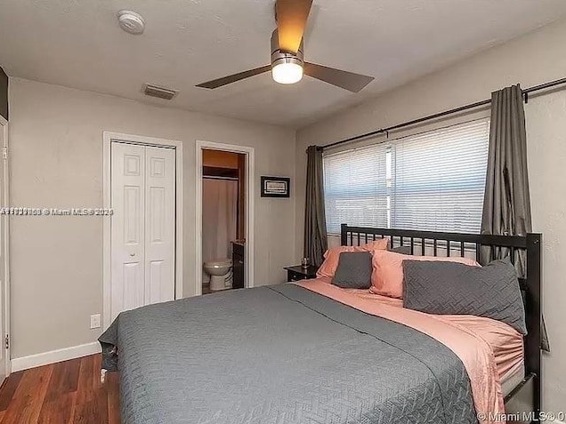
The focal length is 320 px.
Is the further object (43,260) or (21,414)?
(43,260)

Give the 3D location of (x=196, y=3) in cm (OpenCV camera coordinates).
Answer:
(-48, -115, 177)

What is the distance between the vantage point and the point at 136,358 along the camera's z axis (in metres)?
1.46

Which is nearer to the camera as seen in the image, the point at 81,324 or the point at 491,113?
the point at 491,113

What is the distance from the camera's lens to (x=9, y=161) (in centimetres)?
271

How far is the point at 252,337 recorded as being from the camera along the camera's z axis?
165 cm

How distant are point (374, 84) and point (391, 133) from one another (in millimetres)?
489

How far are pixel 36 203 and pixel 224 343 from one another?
7.82 feet

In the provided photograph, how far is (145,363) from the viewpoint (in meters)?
1.40

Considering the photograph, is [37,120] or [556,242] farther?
[37,120]

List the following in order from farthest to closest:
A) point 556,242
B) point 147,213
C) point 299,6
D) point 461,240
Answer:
point 147,213 → point 461,240 → point 556,242 → point 299,6

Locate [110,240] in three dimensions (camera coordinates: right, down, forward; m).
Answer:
(-1.70, 0.28, 3.19)

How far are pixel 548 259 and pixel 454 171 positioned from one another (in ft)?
2.83

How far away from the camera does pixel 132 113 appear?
329 centimetres

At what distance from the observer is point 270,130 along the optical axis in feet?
13.7

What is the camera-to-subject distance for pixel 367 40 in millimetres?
2135

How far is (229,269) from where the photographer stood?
5392 mm

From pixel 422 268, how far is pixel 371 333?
731mm

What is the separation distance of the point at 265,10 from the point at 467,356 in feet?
6.78

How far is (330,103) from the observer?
3379 mm

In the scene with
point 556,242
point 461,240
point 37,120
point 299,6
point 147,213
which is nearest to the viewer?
point 299,6

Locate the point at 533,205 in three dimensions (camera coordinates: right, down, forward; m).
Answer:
(1.58, -0.04, 2.04)

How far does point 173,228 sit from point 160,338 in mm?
2049
